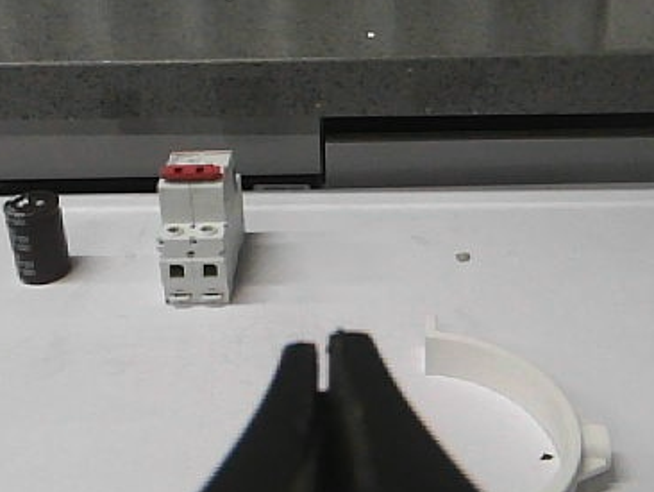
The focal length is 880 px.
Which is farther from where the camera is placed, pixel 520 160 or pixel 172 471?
pixel 520 160

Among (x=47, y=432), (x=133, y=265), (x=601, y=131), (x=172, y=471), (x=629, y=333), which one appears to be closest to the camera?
(x=172, y=471)

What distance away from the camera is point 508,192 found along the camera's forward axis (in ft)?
1.92

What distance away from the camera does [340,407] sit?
0.10m

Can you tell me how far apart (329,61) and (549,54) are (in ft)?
0.45

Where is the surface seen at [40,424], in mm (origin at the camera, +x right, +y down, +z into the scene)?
(-129, 79, 405)

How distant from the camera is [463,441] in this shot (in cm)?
38.8

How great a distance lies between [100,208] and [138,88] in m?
0.09

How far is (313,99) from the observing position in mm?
556

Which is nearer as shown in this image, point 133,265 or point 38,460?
point 38,460

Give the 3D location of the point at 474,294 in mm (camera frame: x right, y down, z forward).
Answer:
(80, 26, 483)

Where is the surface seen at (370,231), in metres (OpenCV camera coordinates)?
(0.027, -0.009, 0.546)

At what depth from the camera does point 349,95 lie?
55.4 centimetres

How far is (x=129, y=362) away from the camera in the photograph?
44.1 cm

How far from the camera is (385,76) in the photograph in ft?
1.80

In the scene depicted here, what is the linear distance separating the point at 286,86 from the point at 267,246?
0.337ft

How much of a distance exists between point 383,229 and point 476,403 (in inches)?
6.46

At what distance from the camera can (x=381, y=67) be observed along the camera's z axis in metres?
0.54

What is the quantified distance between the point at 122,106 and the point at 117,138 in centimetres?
2.9

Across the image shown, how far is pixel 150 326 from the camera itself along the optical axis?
468 mm

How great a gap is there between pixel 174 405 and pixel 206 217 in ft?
0.35

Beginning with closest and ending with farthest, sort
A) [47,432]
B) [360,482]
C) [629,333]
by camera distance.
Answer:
[360,482]
[47,432]
[629,333]

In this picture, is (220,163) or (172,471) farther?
(220,163)
